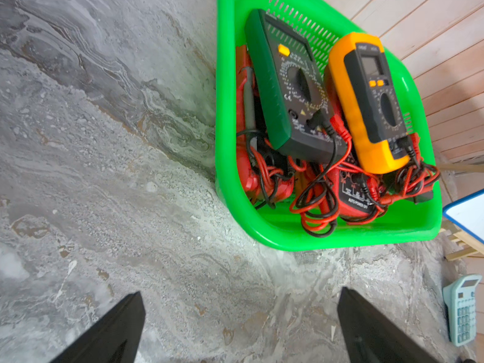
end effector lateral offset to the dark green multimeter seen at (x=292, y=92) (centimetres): 5 to the right
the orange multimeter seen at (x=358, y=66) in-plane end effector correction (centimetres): 12 to the right, 9 up
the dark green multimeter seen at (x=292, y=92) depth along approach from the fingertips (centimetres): 14
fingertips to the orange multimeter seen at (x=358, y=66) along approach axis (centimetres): 17
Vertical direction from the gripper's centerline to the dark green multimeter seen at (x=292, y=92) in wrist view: up
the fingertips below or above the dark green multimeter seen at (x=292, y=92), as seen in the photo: below
